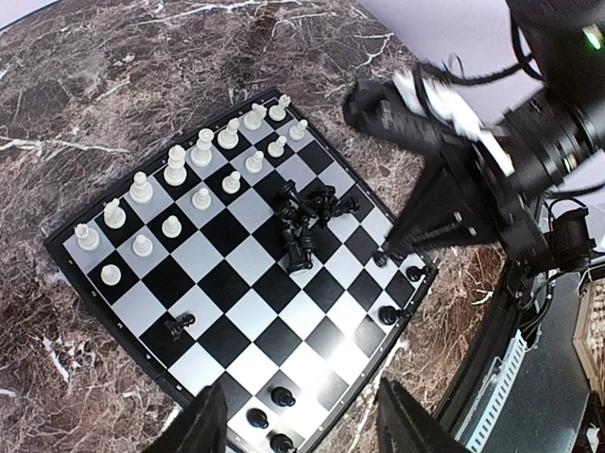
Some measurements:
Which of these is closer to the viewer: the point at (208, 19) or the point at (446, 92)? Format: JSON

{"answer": "point at (446, 92)"}

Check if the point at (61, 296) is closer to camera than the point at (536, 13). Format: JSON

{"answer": false}

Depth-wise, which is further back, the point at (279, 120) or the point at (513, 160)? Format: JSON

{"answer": "point at (279, 120)"}

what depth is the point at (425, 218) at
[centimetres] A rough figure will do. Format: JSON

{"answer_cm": 20}

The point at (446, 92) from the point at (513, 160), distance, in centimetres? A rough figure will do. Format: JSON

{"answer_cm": 6}

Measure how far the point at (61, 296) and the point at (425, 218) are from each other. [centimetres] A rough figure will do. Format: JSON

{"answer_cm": 28}

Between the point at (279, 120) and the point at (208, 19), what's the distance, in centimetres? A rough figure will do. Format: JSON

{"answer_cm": 19}

